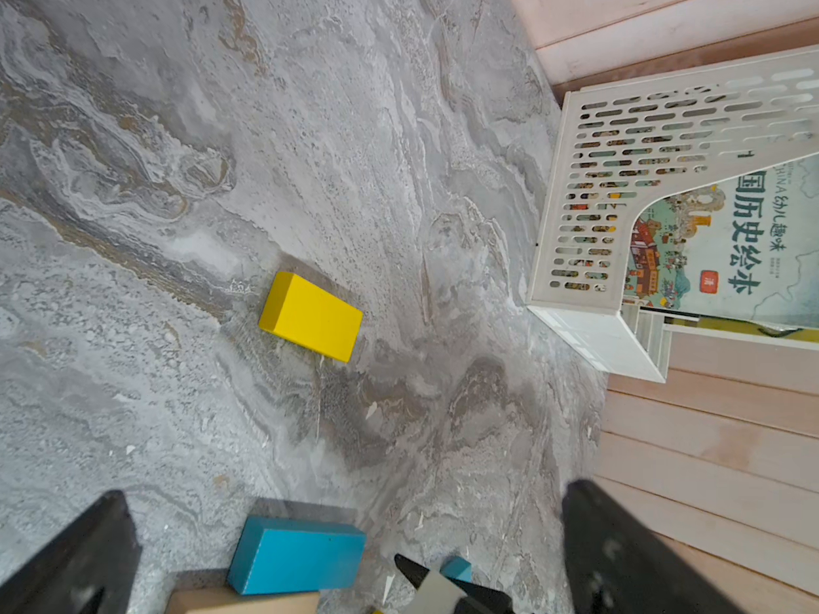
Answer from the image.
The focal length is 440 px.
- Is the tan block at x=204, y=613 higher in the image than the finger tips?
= No.
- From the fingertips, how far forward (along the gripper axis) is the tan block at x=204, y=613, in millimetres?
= 48
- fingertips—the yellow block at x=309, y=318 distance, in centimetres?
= 14.2
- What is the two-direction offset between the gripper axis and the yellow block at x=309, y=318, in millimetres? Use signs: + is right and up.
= [-20, -47]
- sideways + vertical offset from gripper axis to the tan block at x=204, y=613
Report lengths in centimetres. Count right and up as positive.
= [-6.5, -14.1]
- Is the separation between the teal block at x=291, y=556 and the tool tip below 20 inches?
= Yes.
